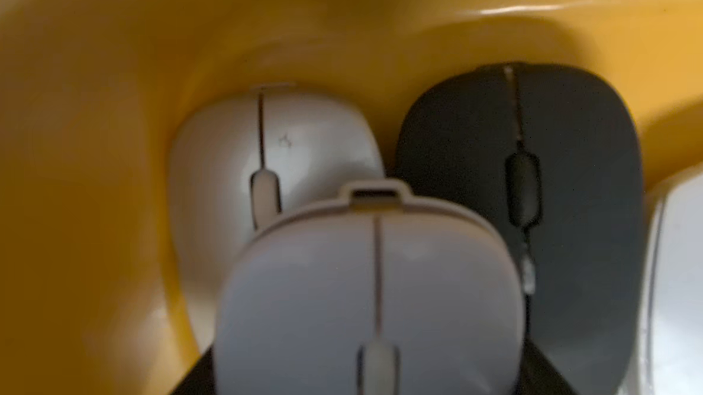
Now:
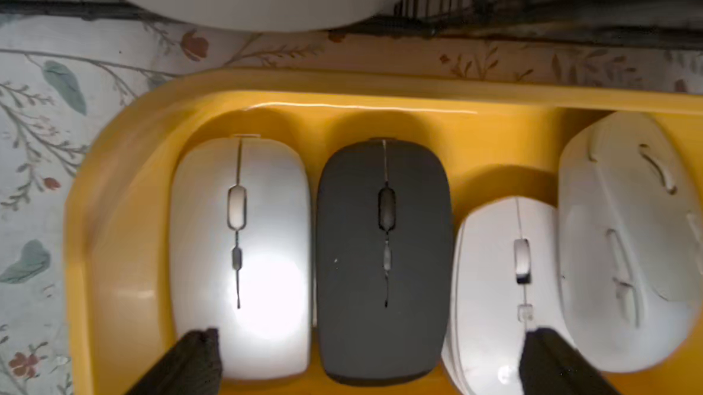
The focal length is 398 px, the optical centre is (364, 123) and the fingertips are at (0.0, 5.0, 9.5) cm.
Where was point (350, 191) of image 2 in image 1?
[452, 163]
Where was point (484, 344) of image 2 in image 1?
out of view
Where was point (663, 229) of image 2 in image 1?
out of view
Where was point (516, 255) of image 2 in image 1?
out of view
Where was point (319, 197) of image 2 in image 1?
[398, 178]
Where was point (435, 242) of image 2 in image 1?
[615, 241]
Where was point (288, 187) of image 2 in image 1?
[347, 166]
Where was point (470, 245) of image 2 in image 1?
[678, 239]
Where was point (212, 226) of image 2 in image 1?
[228, 237]
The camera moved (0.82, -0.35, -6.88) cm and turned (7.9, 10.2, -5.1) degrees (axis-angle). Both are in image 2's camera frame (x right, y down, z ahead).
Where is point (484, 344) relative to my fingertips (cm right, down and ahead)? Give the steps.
Same point in image 1: out of view, so can't triangulate
Estimated depth ≈ 16.4 cm
Right of the camera ≈ 5.0 cm
Down from the camera ≈ 8.6 cm
From the fingertips = (right, down, depth) - fingertips = (5.0, 8.6, 16.4) - (0.0, 5.0, 9.5) = (5.0, 3.6, 6.9) cm
Would the fingertips close on that exact spot? no
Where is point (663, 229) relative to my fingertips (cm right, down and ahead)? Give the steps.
Same point in image 1: out of view, so can't triangulate
Estimated depth ≈ 14.0 cm
Right of the camera ≈ 10.5 cm
Down from the camera ≈ 3.5 cm
From the fingertips = (right, down, depth) - fingertips = (10.5, 3.5, 14.0) - (0.0, 5.0, 9.5) = (10.5, -1.5, 4.5) cm
Would the fingertips close on that exact spot? no
